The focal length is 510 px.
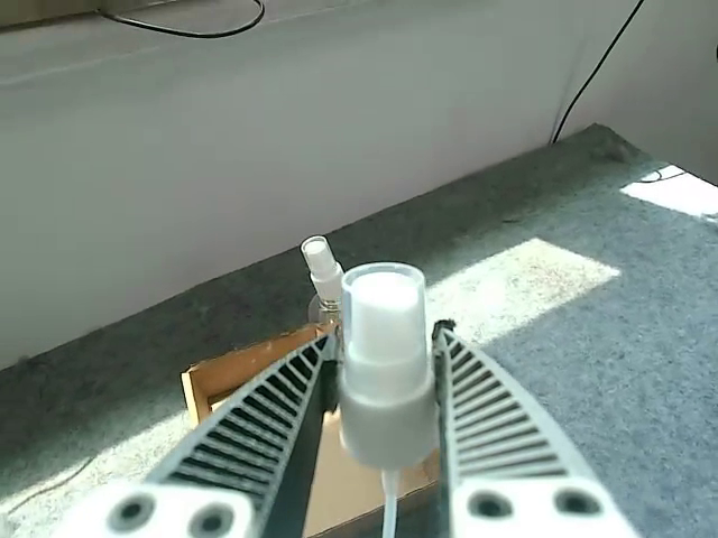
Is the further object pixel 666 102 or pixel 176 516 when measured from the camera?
pixel 666 102

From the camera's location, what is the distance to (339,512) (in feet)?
1.14

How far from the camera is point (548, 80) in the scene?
610 mm

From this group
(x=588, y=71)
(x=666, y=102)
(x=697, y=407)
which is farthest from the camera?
(x=666, y=102)

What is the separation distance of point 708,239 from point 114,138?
0.57 m

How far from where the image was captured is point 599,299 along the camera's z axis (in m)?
0.48

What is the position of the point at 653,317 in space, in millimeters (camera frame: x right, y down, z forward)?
(266, 44, 459)

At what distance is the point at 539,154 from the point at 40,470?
628mm

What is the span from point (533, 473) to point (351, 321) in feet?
0.17

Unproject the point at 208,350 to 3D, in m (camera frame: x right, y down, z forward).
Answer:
(-0.134, 0.073, 0.454)

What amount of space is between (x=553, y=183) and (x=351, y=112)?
0.28m

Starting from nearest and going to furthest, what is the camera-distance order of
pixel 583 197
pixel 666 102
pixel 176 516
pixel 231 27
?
pixel 176 516 → pixel 231 27 → pixel 583 197 → pixel 666 102

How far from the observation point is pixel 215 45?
0.38 m

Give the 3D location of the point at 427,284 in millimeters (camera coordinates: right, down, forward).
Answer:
(69, 15, 500)

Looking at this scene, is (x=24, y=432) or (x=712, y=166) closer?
(x=24, y=432)

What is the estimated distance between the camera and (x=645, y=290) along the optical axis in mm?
483

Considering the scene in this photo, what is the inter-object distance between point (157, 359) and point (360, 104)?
30.1 centimetres

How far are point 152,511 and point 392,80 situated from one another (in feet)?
1.55

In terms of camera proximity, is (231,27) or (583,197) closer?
(231,27)

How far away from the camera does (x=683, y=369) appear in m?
0.42

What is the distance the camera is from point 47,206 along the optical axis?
389mm

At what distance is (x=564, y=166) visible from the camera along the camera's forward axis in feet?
2.09

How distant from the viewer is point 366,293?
0.12 meters
